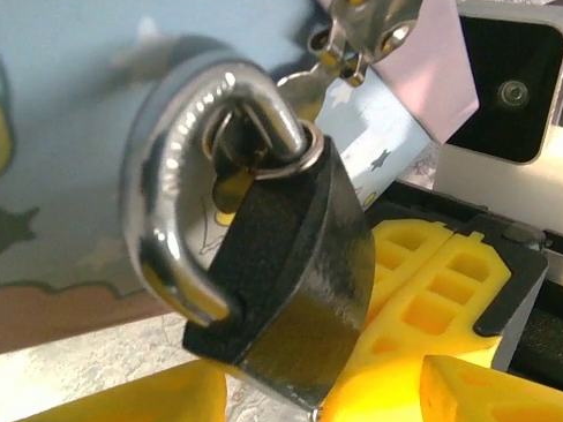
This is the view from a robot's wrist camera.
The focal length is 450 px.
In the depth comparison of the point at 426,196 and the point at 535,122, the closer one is the point at 535,122.
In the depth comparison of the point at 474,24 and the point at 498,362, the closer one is the point at 498,362.
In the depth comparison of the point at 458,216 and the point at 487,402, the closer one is the point at 487,402.
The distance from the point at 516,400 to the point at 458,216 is 9cm.
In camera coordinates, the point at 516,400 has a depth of 7cm.
